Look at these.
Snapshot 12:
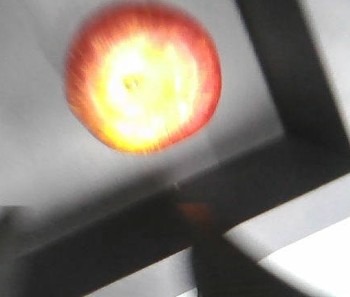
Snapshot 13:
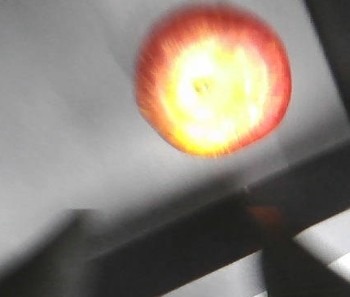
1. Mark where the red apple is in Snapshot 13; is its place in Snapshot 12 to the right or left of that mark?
left
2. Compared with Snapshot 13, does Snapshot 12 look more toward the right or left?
right
